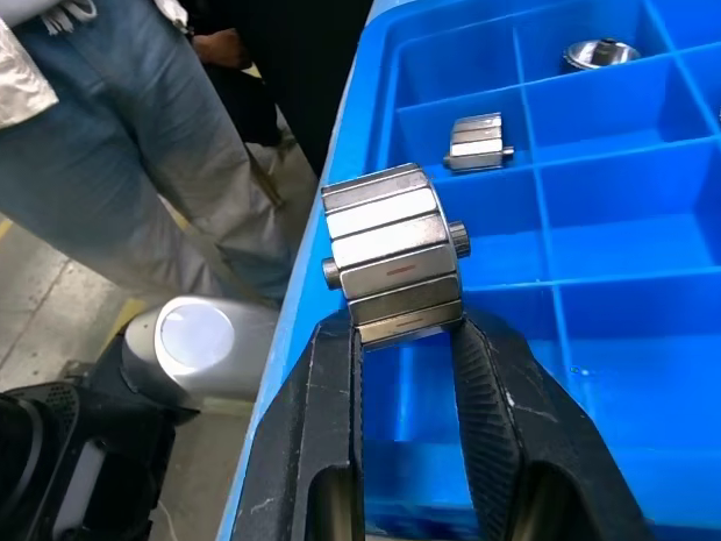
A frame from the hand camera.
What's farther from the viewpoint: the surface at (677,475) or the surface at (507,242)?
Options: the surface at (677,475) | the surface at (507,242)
the surface at (507,242)
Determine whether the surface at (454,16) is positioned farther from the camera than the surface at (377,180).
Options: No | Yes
Yes
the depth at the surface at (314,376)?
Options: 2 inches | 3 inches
3 inches
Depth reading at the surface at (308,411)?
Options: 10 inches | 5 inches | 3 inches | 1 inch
3 inches
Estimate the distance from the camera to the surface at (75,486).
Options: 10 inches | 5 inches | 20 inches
10 inches
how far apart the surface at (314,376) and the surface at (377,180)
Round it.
2 inches
